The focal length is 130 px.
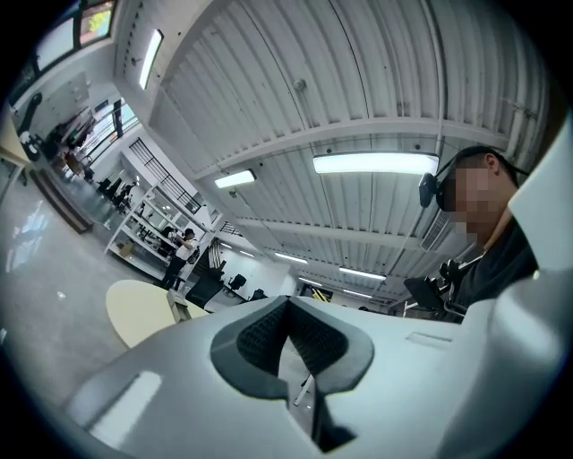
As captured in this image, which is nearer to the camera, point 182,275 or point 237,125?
point 237,125

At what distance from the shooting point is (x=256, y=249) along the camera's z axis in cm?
588.8

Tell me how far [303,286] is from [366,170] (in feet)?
20.91

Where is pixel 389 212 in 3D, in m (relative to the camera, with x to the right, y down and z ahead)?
(1.588, -0.233, 1.751)

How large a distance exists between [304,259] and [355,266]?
5.217 feet

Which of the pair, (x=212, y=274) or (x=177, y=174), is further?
(x=177, y=174)

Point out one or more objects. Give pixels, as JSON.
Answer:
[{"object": "table", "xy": [144, 310]}]

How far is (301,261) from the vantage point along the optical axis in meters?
4.10

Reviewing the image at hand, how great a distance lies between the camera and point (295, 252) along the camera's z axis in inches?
193.38

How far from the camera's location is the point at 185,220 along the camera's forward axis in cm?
787.1

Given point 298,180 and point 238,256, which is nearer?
point 298,180

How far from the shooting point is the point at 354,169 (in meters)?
1.19

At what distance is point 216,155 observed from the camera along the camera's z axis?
2.36 meters

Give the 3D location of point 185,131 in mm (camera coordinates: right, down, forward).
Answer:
(-2037, -1958, 2016)

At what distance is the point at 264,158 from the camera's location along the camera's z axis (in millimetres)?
2013

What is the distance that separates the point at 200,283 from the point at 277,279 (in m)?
4.12

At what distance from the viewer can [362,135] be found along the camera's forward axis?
1166 millimetres

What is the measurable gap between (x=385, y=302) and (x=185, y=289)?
24.316 ft
